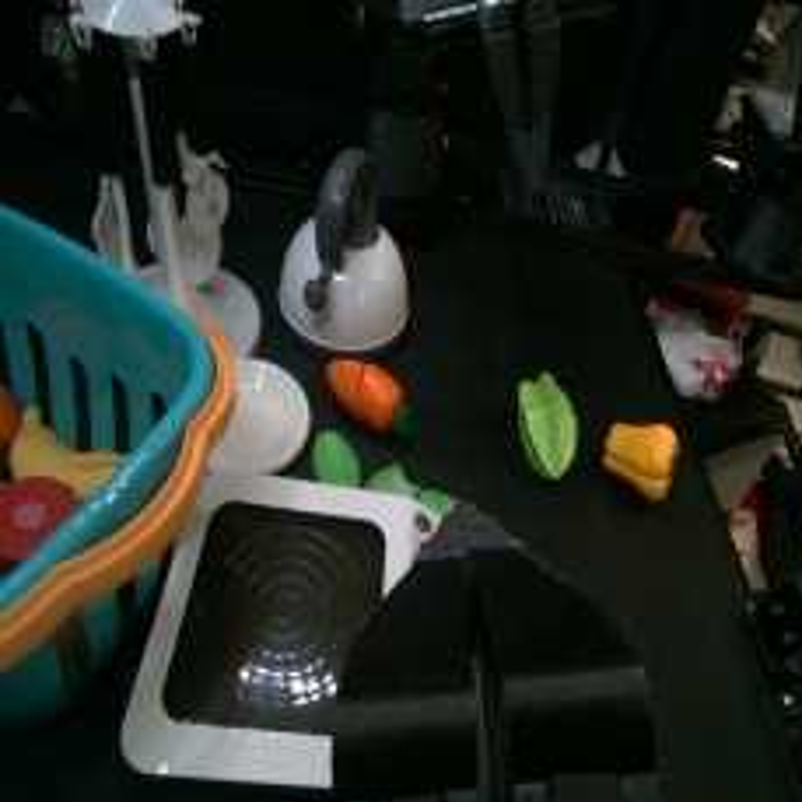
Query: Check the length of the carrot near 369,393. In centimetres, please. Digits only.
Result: 7.7
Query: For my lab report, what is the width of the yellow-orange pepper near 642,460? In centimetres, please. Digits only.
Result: 5.4
